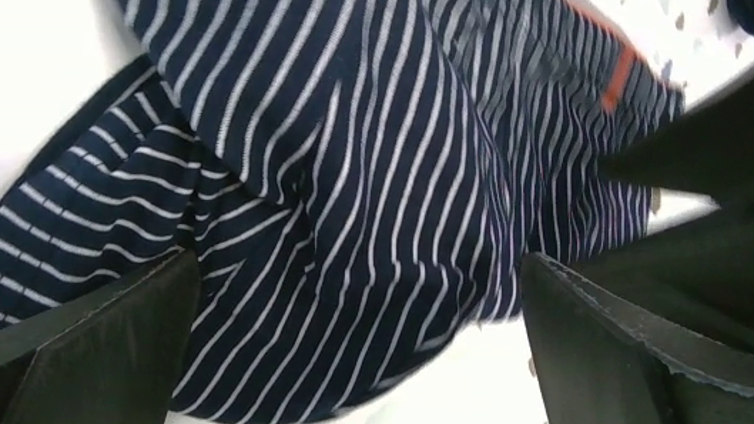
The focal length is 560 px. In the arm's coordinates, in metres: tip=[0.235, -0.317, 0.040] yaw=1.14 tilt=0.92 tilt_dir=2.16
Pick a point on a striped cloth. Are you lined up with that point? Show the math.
Striped cloth: pixel (365, 113)
Spot straight below the gripper: (331, 255)
Error right in the picture ≈ 0.010 m
Error up in the picture ≈ 0.040 m
Picture right, in the arm's axes = (cos(yaw), sin(yaw)) = (cos(1.14), sin(1.14)) = (0.418, 0.909)
Picture up, in the arm's axes = (-sin(yaw), cos(yaw)) = (-0.909, 0.418)
Move = error right × picture right + error up × picture up = 0.010 × (0.418, 0.909) + 0.040 × (-0.909, 0.418) = (-0.032, 0.026) m
Goal = tip + move = (0.235, -0.317) + (-0.032, 0.026) = (0.203, -0.291) m
Length of the move = √((-0.032)² + 0.026²) = 0.041 m
Lined up (within 0.02 m)? 0.041 ≥ 0.02, so no
